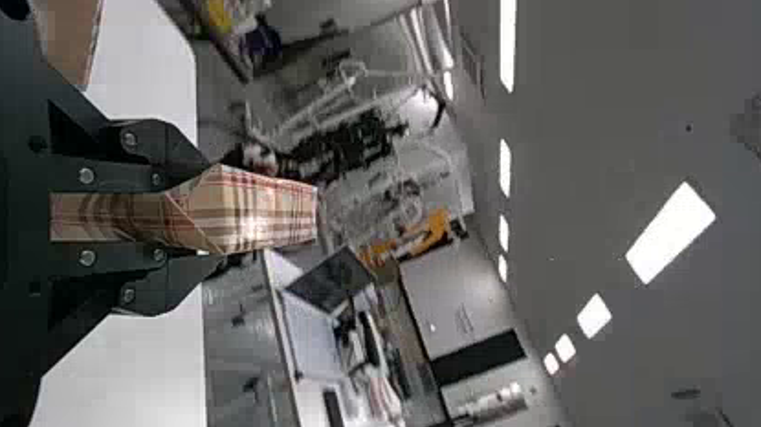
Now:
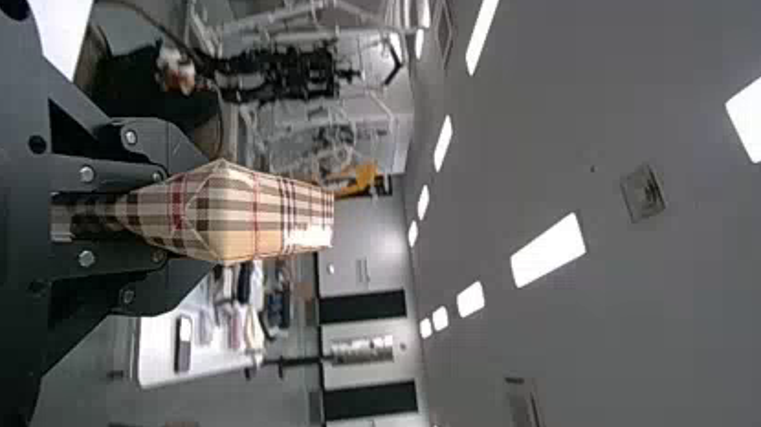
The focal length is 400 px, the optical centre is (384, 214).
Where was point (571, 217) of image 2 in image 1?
[683, 187]
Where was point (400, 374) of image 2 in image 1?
[541, 423]
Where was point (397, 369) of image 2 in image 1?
[534, 417]
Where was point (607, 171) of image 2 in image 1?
[707, 123]
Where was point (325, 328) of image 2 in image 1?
[445, 391]
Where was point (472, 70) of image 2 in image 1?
[510, 87]
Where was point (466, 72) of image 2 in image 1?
[505, 91]
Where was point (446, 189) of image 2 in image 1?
[524, 210]
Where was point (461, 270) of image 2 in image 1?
[571, 288]
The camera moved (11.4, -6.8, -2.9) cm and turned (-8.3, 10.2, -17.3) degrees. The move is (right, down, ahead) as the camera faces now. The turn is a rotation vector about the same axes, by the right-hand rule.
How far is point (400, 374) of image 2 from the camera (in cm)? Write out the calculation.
In image 1: (541, 423)
Lens distortion: small
Without the rotation = (541, 423) rotated by (8.3, -10.2, 17.3) degrees = (404, 371)
Parallax in x = 404 − 400 = 4 px, too small to triangulate
Estimated depth ≈ 939.6 cm
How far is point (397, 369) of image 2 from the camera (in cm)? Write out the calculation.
In image 1: (534, 417)
Lens distortion: small
Without the rotation = (534, 417) rotated by (8.3, -10.2, 17.3) degrees = (400, 365)
Parallax in y = 365 − 369 = -4 px, too small to triangulate
Estimated depth ≈ 942.0 cm
